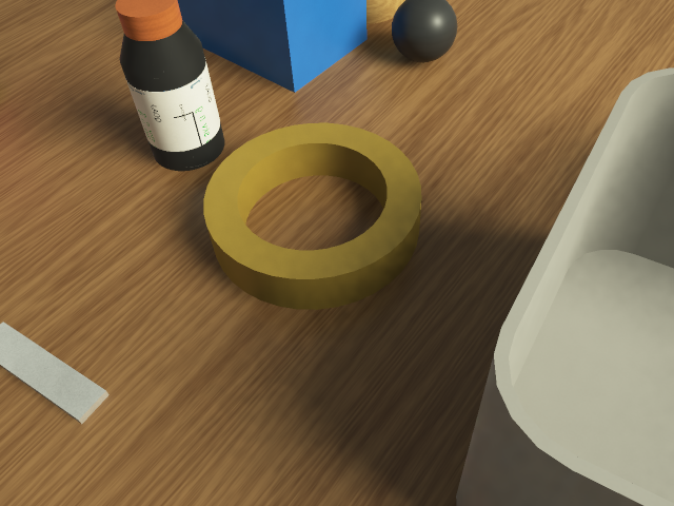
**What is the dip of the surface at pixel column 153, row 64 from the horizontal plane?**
Approximately 65 degrees.

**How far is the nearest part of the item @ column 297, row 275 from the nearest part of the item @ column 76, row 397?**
Approximately 3.1 in.

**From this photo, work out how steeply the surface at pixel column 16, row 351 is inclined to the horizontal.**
Approximately 0 degrees.

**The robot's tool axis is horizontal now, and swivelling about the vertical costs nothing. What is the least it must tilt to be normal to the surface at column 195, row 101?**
Approximately 0 degrees.

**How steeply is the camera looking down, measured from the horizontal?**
Approximately 50 degrees.

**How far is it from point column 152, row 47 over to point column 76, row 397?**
Approximately 6.7 in.

